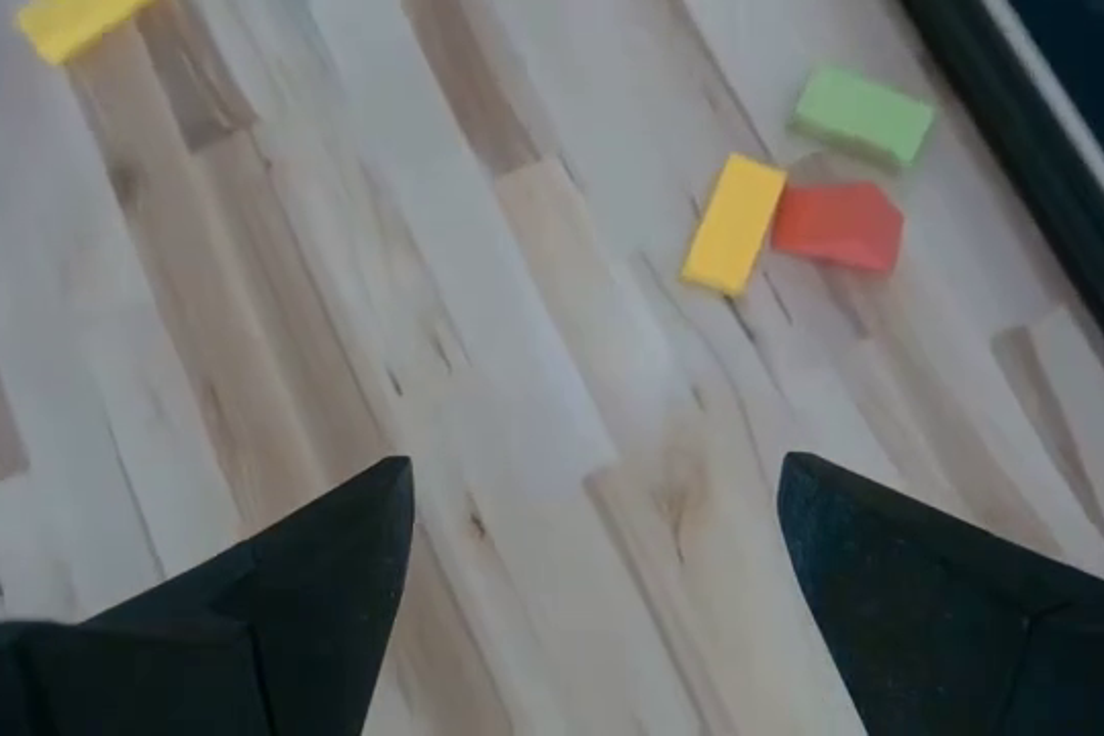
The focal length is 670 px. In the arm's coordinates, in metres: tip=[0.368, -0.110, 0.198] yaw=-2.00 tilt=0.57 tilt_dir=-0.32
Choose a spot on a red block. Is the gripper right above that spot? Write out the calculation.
Red block: at (837, 225)
Spot straight below the gripper: (587, 504)
Gap right in the image: about 0.115 m
Gap up in the image: about 0.124 m
Image right, in the arm's axes = (cos(yaw), sin(yaw)) = (cos(-2.00), sin(-2.00)) = (-0.416, -0.909)
Image up, in the arm's axes = (-sin(yaw), cos(yaw)) = (0.909, -0.416)
Move = gap right * image right + gap up * image up = 0.115 * (-0.416, -0.909) + 0.124 * (0.909, -0.416) = (0.065, -0.156) m
Goal = tip + move = (0.368, -0.110) + (0.065, -0.156) = (0.433, -0.266) m
Distance to move = sqrt(0.065^2 + (-0.156)^2) = 0.169 m
Lined up (within 0.02 m)? 0.169 >= 0.02, so no
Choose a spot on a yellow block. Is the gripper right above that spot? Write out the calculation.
Yellow block: at (737, 221)
Spot straight below the gripper: (587, 504)
Gap right in the image: about 0.070 m
Gap up in the image: about 0.128 m
Image right, in the arm's axes = (cos(yaw), sin(yaw)) = (cos(-2.00), sin(-2.00)) = (-0.416, -0.909)
Image up, in the arm's axes = (-sin(yaw), cos(yaw)) = (0.909, -0.416)
Move = gap right * image right + gap up * image up = 0.070 * (-0.416, -0.909) + 0.128 * (0.909, -0.416) = (0.087, -0.117) m
Goal = tip + move = (0.368, -0.110) + (0.087, -0.117) = (0.455, -0.227) m
Distance to move = sqrt(0.087^2 + (-0.117)^2) = 0.146 m
Lined up (within 0.02 m)? 0.146 >= 0.02, so no
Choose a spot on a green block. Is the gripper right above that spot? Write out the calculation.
Green block: at (863, 117)
Spot straight below the gripper: (587, 504)
Gap right in the image: about 0.131 m
Gap up in the image: about 0.178 m
Image right, in the arm's axes = (cos(yaw), sin(yaw)) = (cos(-2.00), sin(-2.00)) = (-0.416, -0.909)
Image up, in the arm's axes = (-sin(yaw), cos(yaw)) = (0.909, -0.416)
Move = gap right * image right + gap up * image up = 0.131 * (-0.416, -0.909) + 0.178 * (0.909, -0.416) = (0.107, -0.193) m
Goal = tip + move = (0.368, -0.110) + (0.107, -0.193) = (0.475, -0.303) m
Distance to move = sqrt(0.107^2 + (-0.193)^2) = 0.221 m
Lined up (within 0.02 m)? 0.221 >= 0.02, so no
